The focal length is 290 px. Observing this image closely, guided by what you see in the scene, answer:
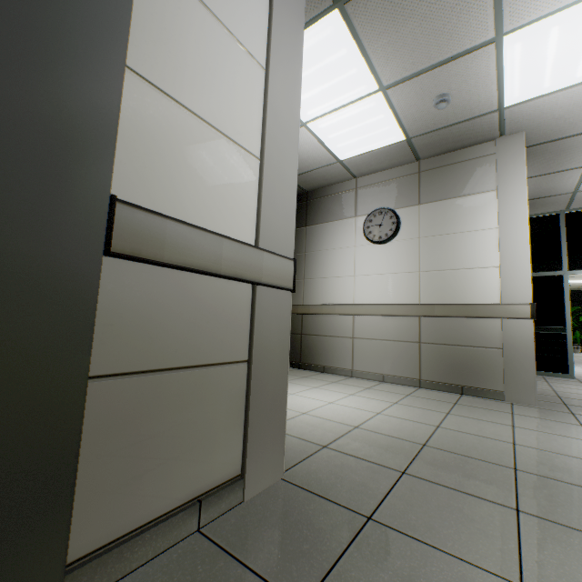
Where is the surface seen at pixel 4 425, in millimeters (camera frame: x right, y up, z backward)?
(-639, -299, -648)

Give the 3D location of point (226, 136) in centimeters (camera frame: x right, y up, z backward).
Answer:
(-29, 69, -130)

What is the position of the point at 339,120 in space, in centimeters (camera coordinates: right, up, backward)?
(60, 209, -357)

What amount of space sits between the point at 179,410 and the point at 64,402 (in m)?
0.41

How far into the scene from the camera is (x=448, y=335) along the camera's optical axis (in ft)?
12.6

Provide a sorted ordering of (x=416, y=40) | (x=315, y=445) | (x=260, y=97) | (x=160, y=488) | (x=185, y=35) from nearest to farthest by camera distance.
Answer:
1. (x=160, y=488)
2. (x=185, y=35)
3. (x=260, y=97)
4. (x=315, y=445)
5. (x=416, y=40)

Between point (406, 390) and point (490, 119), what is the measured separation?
3441 millimetres

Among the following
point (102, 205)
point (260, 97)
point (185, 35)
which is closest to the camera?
point (102, 205)

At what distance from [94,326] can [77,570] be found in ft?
2.20

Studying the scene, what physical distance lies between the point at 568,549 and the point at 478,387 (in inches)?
111

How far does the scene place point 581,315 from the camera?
14289mm

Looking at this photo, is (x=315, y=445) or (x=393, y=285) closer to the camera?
(x=315, y=445)

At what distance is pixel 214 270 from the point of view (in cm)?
117

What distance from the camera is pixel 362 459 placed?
1752 millimetres

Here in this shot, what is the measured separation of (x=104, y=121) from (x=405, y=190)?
4.37 meters

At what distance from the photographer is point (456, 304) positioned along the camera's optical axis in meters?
3.79

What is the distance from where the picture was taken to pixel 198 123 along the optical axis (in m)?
1.18

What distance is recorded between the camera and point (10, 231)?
0.67m

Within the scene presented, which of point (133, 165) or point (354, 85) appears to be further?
point (354, 85)

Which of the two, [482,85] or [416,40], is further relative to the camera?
[482,85]

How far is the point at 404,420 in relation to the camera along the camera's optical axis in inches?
99.7

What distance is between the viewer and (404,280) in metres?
4.28

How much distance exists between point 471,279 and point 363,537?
3547 mm
